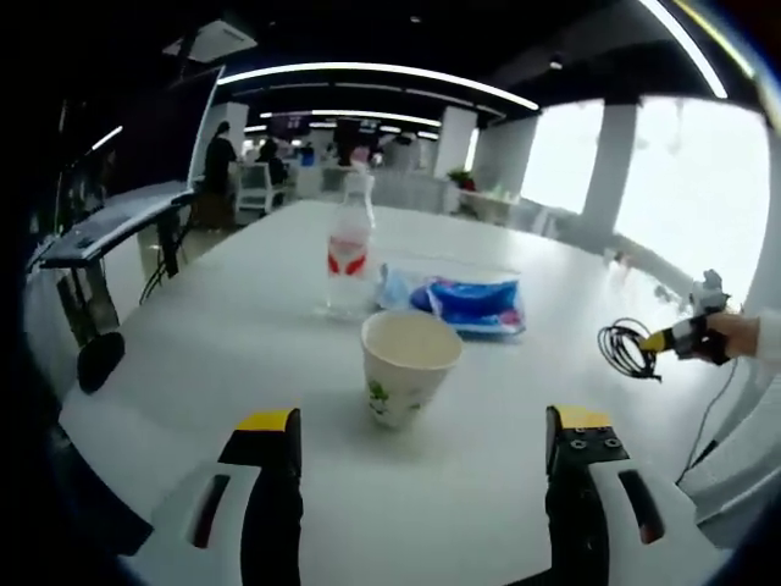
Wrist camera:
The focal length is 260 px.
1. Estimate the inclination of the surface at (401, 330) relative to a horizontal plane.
About 76 degrees.
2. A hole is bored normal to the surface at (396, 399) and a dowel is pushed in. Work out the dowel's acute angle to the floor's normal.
About 87 degrees.
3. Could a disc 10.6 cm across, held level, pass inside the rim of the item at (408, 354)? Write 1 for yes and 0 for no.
0
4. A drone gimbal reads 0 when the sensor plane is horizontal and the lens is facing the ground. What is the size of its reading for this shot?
About 62 degrees.
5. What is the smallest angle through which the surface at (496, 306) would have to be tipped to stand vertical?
About 25 degrees.
